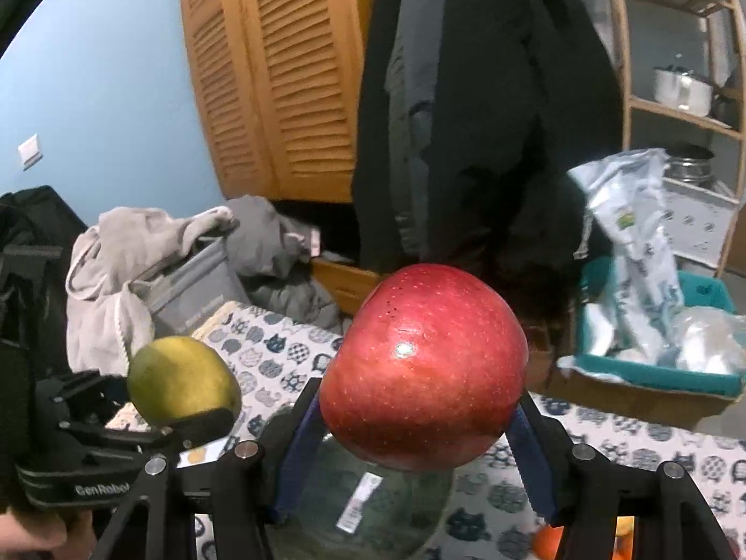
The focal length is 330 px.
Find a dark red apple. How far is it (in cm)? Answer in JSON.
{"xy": [421, 387], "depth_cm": 7.9}
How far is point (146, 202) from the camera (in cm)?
81.1
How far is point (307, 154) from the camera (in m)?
0.760
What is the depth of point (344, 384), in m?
0.088
